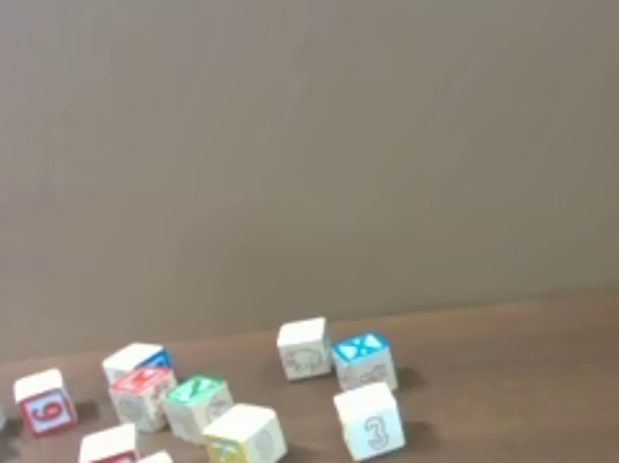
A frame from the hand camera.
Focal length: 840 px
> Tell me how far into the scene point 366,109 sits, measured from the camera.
60.5 cm
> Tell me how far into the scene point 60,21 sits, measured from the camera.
63.3 cm
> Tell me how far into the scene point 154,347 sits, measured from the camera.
61.1 cm
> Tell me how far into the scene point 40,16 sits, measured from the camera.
63.5 cm
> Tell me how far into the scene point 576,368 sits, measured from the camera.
50.5 cm
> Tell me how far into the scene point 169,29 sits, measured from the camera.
61.8 cm
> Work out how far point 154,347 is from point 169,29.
21.7 cm
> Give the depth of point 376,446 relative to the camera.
46.5 cm
